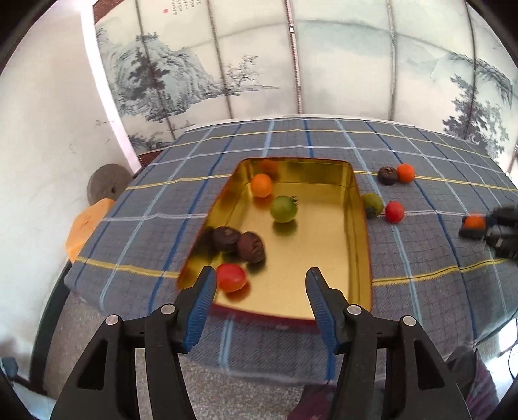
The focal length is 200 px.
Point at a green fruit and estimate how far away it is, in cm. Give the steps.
Pixel: (284, 209)
Edge pixels: (269, 209), (297, 209)
Span in the image = 297 - 269 = 28 px
Actual span ~ 3.6 cm
Distance = focal length * actual span / span in the image = 200 * 3.6 / 28 = 25.7 cm
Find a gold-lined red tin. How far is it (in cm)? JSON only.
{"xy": [352, 245], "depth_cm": 22.6}
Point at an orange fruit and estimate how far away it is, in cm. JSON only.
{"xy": [406, 172], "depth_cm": 27.9}
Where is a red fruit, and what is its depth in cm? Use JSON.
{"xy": [394, 212], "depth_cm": 22.6}
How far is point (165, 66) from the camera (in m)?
0.912
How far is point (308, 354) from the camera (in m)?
0.150
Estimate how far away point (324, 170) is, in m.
0.296
